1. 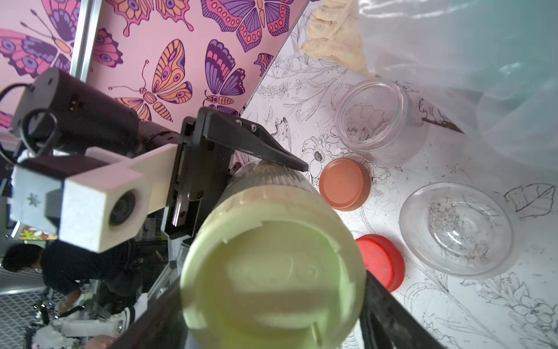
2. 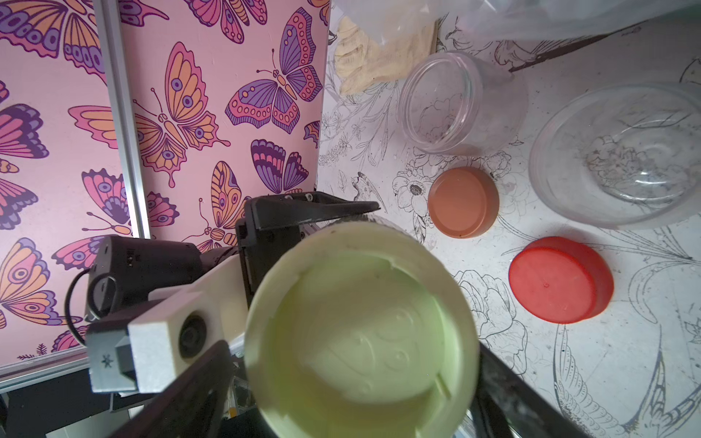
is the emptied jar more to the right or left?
right
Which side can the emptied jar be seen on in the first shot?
right
